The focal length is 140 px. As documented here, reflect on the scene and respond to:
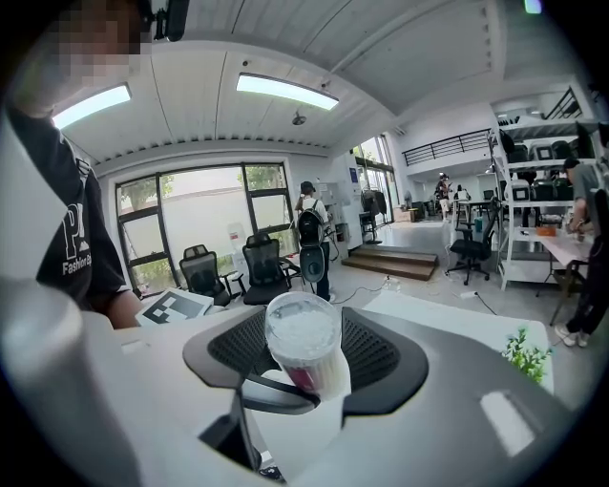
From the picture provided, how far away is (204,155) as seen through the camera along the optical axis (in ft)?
6.648

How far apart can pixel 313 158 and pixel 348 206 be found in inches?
58.97

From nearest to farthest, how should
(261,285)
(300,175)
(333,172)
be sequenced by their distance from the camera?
1. (261,285)
2. (300,175)
3. (333,172)

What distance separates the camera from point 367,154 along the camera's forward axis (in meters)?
4.240

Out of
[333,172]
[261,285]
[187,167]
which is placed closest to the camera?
[261,285]

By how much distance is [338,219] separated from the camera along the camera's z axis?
123.49 inches

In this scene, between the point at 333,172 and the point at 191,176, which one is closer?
the point at 191,176

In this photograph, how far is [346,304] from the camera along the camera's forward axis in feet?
5.875

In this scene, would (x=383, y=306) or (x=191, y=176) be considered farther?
(x=191, y=176)

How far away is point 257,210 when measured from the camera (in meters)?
2.935

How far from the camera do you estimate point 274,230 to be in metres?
3.177

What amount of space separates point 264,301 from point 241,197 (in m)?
2.219

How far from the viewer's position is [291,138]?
261.1cm

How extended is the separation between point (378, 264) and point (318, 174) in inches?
98.13

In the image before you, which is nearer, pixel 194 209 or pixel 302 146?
pixel 194 209

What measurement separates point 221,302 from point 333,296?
58.39 inches

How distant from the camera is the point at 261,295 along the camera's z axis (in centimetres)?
151.8

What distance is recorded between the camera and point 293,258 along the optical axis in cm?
306.7

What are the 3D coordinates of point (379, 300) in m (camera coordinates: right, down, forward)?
(0.340, 0.262, 0.590)

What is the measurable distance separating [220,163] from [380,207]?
432.3 centimetres

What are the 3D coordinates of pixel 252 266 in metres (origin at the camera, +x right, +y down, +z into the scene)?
(-0.706, 0.321, 1.879)

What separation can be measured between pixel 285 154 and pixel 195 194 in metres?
2.062

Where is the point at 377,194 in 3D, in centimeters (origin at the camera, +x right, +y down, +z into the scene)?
(219.8, -146.7, 389.5)
